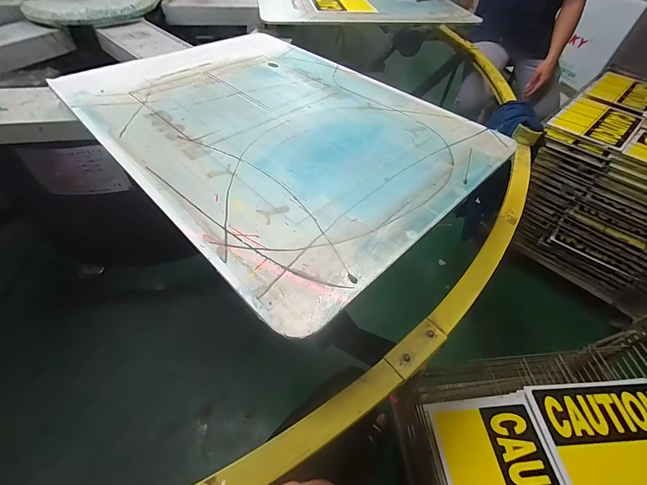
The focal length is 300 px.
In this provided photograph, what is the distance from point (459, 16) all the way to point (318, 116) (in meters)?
1.006

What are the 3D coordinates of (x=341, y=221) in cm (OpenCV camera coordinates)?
(2.7, -3.0, 43.9)

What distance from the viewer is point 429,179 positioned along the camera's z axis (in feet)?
1.659

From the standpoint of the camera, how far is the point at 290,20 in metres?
1.050

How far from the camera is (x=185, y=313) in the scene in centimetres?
149.7

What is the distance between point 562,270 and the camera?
1.287 metres

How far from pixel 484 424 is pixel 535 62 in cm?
153.1

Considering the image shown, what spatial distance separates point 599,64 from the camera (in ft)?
6.598

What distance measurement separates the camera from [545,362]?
863mm

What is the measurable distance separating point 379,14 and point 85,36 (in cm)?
99.7

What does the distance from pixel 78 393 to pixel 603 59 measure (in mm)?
3465

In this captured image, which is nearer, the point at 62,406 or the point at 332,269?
the point at 332,269

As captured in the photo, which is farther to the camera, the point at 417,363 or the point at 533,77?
the point at 533,77

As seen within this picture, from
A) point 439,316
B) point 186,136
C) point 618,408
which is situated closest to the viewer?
point 439,316

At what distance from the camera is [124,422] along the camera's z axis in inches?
50.37

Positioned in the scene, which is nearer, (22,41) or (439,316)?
(439,316)

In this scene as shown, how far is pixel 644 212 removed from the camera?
1.025 m

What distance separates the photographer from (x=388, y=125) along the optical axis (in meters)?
0.619

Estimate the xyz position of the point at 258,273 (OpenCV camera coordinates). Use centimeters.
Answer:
(-8.0, 3.9, 37.6)

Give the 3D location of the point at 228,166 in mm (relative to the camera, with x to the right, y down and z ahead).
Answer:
(-159, -129, 511)

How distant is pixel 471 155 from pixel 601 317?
1.189 m

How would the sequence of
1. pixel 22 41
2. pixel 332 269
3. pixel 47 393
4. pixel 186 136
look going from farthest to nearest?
pixel 47 393 > pixel 22 41 > pixel 186 136 > pixel 332 269

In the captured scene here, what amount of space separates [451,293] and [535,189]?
3.321 feet
